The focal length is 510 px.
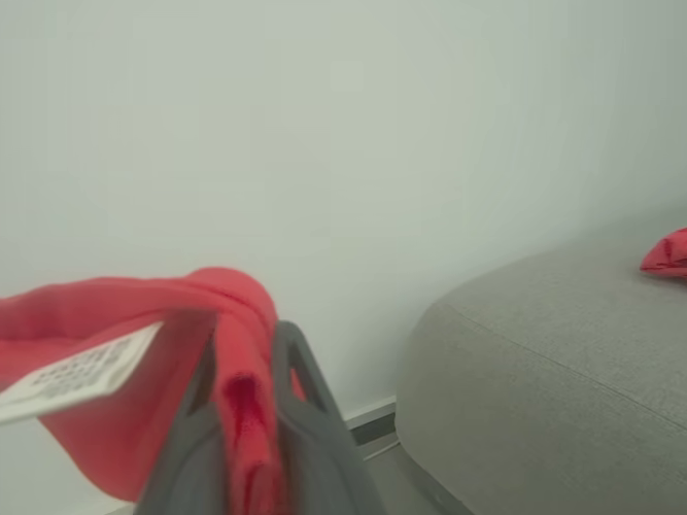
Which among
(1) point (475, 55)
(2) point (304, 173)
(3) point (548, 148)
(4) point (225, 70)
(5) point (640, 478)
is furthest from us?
(3) point (548, 148)

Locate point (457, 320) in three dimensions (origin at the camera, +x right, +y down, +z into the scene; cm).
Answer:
(13.4, 7.6, 61.2)

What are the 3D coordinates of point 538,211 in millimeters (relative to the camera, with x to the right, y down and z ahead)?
(321, -74, 895)

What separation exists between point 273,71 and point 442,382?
40.5cm

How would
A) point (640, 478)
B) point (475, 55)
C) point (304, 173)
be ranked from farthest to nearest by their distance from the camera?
point (475, 55)
point (304, 173)
point (640, 478)

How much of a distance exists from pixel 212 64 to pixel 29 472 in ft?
1.74

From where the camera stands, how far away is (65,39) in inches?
17.30

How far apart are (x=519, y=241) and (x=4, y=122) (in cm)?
77.5

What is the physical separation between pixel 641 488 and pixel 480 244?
474 mm

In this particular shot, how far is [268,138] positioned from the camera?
0.58m

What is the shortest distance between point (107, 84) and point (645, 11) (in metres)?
0.81

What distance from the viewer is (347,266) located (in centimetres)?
71.7

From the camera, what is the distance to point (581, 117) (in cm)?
86.1

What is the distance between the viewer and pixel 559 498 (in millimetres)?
485

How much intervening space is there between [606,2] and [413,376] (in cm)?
60.6

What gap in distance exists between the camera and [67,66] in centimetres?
44.7

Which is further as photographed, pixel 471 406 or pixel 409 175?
pixel 409 175

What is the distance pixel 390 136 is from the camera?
2.224 feet

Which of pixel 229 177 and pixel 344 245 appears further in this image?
pixel 344 245

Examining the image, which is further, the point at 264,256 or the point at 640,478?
the point at 264,256

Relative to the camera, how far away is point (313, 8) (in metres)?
0.56

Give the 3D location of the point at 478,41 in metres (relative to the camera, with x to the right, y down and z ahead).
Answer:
(0.172, -0.277, 0.698)

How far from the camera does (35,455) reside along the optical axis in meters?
0.55
